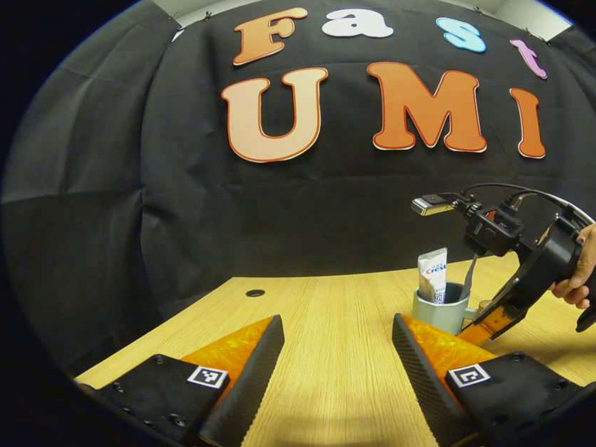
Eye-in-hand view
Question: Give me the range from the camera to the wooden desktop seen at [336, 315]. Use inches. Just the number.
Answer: 18.9

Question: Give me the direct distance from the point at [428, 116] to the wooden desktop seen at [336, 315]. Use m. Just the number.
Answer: 0.653

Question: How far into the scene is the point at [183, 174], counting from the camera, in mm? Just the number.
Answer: 600

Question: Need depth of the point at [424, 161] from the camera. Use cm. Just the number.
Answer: 54.9

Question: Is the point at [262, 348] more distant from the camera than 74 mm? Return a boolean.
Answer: True

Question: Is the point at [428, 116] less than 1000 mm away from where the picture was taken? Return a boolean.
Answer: True

